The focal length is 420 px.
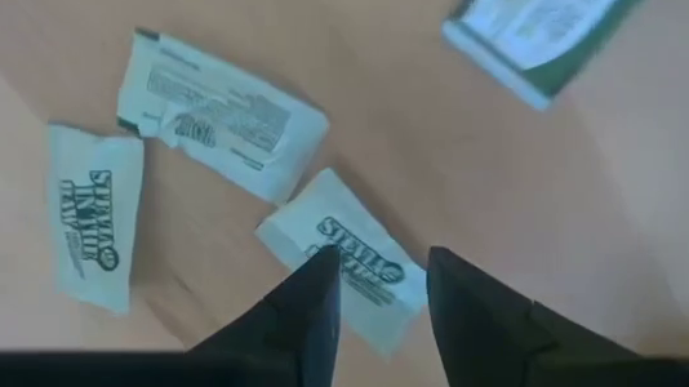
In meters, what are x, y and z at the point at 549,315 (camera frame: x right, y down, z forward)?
(0.033, 0.020, 0.067)

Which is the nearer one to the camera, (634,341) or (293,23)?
(293,23)

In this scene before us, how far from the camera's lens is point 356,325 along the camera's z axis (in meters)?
0.150

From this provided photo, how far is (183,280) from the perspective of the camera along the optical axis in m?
0.151

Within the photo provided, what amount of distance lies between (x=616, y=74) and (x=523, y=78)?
0.027 m

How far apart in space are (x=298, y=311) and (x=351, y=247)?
75 mm

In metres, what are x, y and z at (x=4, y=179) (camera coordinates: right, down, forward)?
(-0.117, -0.005, 0.145)

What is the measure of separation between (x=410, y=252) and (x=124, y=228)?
0.319 feet

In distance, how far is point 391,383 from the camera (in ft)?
0.512

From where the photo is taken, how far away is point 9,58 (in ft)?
0.435

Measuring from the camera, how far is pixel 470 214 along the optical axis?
0.445ft

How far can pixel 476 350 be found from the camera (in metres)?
0.080

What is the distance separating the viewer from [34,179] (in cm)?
14.4

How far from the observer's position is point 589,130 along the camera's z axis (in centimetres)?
12.5

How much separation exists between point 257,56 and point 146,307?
0.100 metres

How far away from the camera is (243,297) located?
151 millimetres

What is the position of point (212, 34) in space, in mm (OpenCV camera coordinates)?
(-39, -47, 126)

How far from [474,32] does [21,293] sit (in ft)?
0.601

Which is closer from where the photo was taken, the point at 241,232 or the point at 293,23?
the point at 293,23

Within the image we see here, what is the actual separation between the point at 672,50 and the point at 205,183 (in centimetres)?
14.5

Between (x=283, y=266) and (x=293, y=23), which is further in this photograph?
(x=283, y=266)
